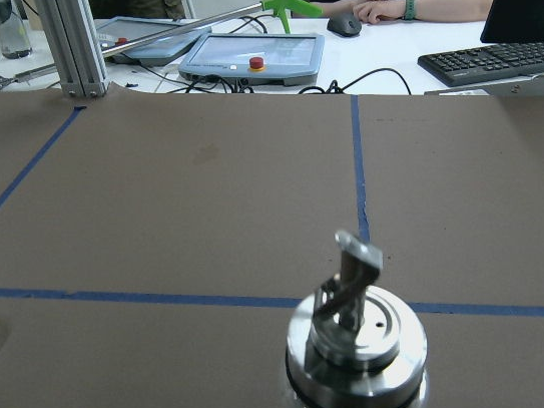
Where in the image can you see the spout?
(358, 320)

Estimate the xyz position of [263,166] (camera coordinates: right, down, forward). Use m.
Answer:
(-0.009, -0.044, 0.555)

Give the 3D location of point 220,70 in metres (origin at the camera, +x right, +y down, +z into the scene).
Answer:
(-0.105, -0.274, 0.963)

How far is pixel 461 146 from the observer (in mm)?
573

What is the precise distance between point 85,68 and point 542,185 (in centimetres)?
61.9

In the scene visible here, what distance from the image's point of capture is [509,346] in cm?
34.9

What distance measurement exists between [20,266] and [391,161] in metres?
0.409

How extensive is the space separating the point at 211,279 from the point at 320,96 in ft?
1.256

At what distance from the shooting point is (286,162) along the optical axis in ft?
1.834

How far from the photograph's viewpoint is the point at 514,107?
2.123 ft

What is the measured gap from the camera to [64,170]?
0.562m

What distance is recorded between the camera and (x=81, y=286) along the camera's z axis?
1.367ft

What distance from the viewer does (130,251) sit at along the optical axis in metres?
0.450

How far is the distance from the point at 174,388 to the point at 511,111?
0.571m

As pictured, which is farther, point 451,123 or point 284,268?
point 451,123

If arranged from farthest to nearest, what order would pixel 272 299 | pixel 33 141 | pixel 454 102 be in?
pixel 454 102, pixel 33 141, pixel 272 299

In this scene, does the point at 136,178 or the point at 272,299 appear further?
the point at 136,178

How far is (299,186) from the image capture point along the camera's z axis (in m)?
0.520
